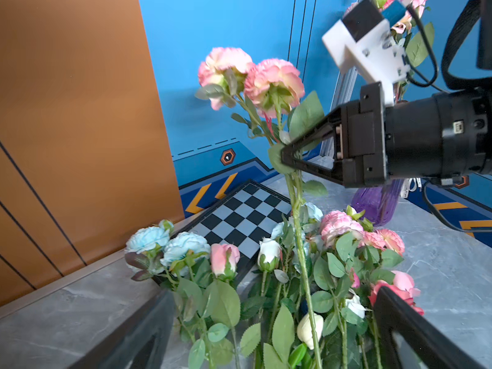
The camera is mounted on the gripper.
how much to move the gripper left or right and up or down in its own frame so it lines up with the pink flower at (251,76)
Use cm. 2.7cm to the left, 8.1cm up
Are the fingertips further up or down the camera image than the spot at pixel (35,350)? up
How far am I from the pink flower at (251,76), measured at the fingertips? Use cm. 21.4cm
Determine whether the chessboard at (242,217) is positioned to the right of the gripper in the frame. no
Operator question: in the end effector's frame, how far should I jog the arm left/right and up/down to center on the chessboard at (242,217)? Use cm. 7.8cm to the left, 20.0cm down
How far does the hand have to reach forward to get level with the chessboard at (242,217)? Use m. 0.330m
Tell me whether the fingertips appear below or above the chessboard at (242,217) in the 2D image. below
